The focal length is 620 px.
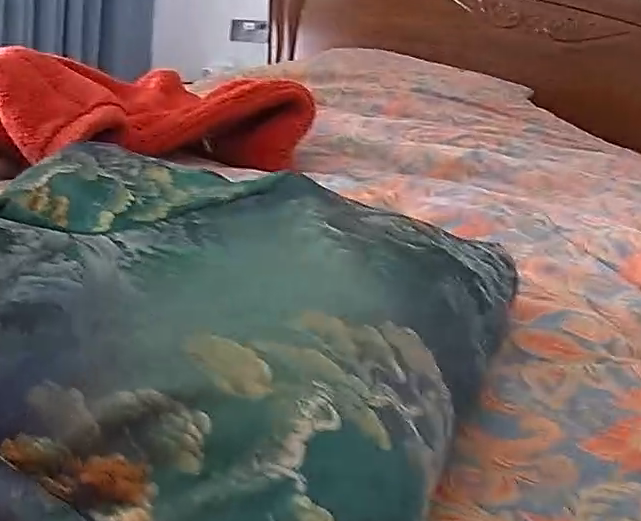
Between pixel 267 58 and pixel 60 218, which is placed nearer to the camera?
pixel 60 218

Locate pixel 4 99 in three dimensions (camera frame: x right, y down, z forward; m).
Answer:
(-0.391, -0.223, 0.687)

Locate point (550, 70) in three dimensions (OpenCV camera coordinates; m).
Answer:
(0.667, -0.609, 1.728)

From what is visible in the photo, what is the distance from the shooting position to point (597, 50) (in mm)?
1661

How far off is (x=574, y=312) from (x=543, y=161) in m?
0.833

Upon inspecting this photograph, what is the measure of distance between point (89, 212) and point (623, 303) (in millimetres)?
423

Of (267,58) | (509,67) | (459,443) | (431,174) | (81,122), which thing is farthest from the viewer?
(267,58)

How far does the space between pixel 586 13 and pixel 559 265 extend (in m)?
1.455

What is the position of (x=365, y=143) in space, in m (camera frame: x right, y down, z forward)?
(0.072, -0.201, 1.037)

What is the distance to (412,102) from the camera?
4.951ft

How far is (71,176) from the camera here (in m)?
0.351

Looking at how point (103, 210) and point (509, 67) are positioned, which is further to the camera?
point (509, 67)

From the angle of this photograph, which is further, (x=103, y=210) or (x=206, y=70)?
(x=206, y=70)

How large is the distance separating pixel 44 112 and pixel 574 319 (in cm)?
62.7

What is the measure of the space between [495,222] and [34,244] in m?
0.509

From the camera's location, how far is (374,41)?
1.944m

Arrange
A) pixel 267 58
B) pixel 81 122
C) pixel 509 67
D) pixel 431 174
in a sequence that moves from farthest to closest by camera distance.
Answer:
pixel 267 58 → pixel 509 67 → pixel 431 174 → pixel 81 122

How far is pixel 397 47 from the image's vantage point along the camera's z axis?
6.284 ft

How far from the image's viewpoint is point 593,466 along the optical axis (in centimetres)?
27.8

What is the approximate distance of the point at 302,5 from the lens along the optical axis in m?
2.041

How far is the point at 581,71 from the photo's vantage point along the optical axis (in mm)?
1691

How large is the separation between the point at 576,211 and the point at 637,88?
3.447 ft

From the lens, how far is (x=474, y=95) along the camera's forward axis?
1588mm
